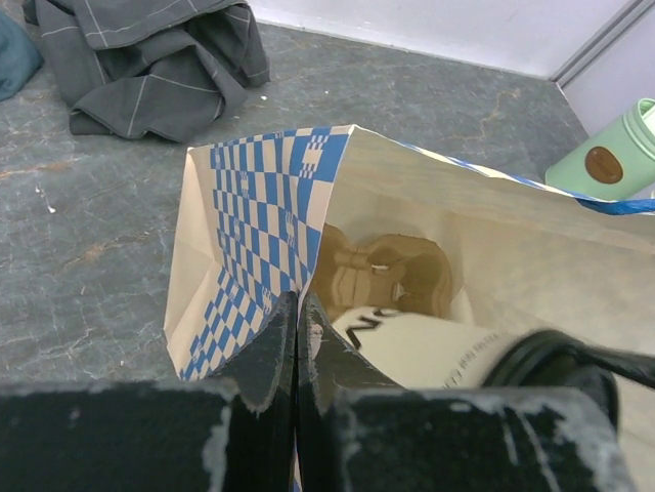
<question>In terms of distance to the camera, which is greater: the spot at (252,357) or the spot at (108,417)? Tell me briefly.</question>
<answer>The farther one is the spot at (252,357).</answer>
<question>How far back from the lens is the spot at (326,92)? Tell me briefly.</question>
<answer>Roughly 24.1 inches from the viewpoint.</answer>
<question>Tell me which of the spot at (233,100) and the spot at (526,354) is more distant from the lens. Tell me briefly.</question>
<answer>The spot at (233,100) is farther.</answer>
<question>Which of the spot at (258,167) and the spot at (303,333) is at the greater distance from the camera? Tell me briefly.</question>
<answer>I think the spot at (258,167).</answer>
